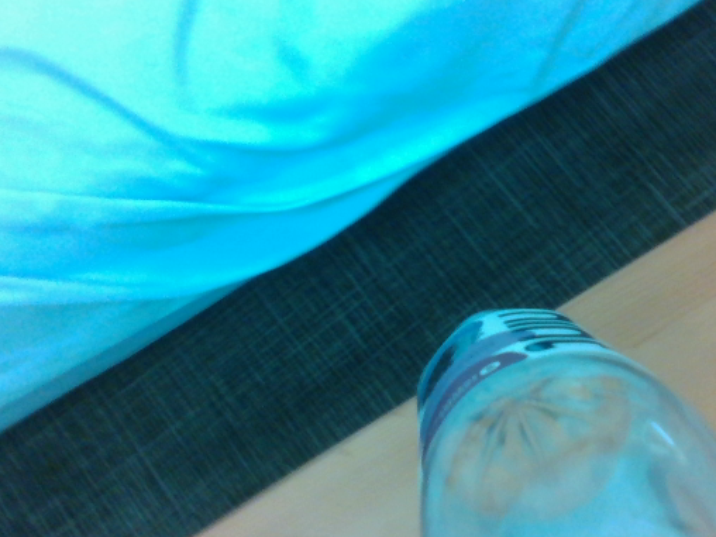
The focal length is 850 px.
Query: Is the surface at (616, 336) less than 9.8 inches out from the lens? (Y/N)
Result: N.
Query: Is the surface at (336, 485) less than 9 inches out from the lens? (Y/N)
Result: N.
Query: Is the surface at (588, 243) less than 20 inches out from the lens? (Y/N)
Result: N.
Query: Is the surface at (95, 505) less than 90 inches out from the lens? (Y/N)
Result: Y.
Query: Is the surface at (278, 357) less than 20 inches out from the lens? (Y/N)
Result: N.
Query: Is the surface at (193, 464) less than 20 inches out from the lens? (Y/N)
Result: N.
